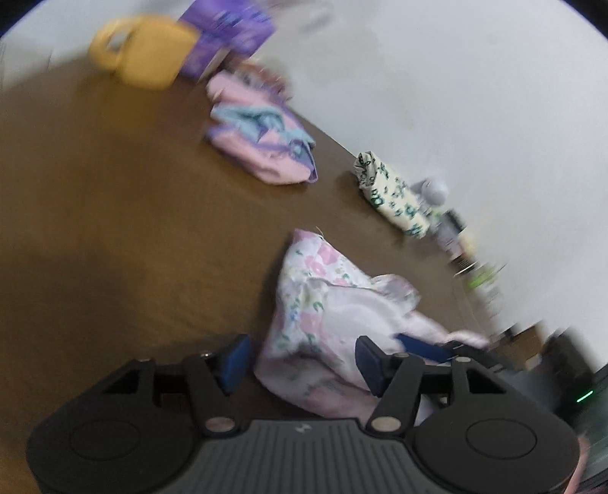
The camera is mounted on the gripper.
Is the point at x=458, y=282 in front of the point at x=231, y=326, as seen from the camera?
No
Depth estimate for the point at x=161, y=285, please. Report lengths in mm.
Judging by eye, the point at x=161, y=285 is 151 mm from the camera.
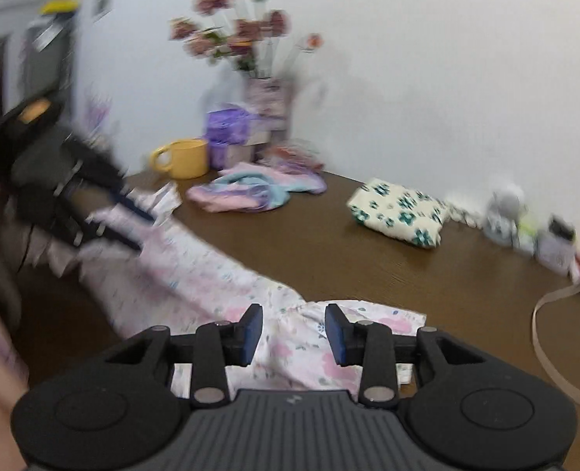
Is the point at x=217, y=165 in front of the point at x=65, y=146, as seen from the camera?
No
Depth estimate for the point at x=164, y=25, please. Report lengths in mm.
Judging by eye, the point at x=164, y=25 is 961 mm from the camera.
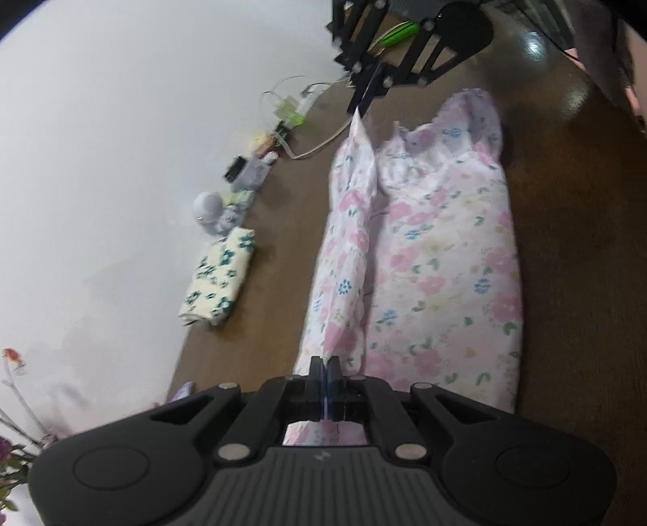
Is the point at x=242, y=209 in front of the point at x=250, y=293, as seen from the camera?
No
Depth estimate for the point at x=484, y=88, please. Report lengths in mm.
Judging by eye, the point at x=484, y=88 is 232 mm from the camera.
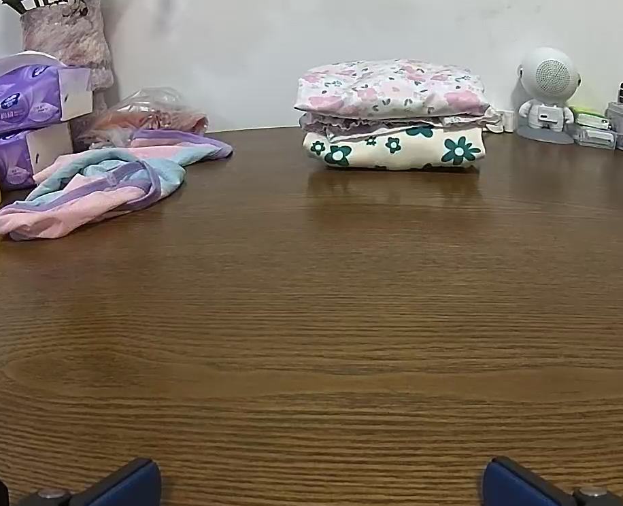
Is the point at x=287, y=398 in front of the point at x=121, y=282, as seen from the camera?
Yes
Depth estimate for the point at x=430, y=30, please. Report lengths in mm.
Judging by eye, the point at x=430, y=30 is 663 mm from the camera.
